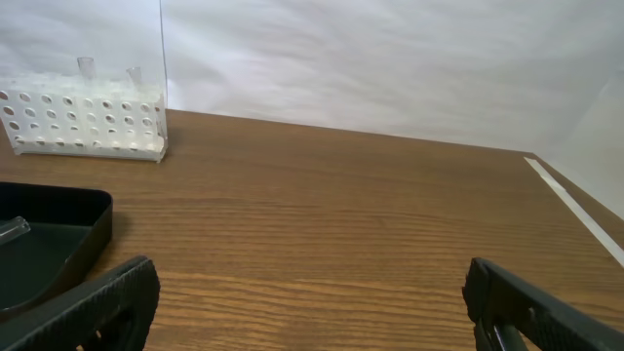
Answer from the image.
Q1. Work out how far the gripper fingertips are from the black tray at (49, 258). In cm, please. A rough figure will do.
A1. 31 cm

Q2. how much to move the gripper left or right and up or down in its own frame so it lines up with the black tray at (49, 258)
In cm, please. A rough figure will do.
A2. left 24 cm, down 13 cm

